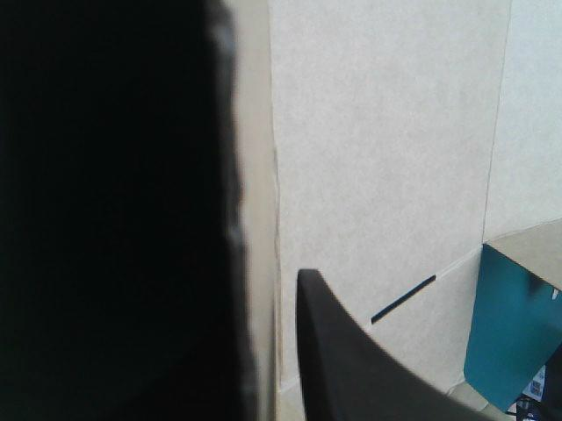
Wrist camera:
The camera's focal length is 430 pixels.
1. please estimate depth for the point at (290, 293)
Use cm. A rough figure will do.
Depth: 17 centimeters.
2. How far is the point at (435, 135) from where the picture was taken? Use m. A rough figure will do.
The camera is 0.22 meters from the point at (435, 135).
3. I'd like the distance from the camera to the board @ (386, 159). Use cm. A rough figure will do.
Around 19 centimeters.
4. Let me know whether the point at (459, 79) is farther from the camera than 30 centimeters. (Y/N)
N.
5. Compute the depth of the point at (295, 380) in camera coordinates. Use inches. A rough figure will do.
About 7 inches from the camera.
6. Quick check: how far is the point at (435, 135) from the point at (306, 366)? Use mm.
Around 156 millimeters.
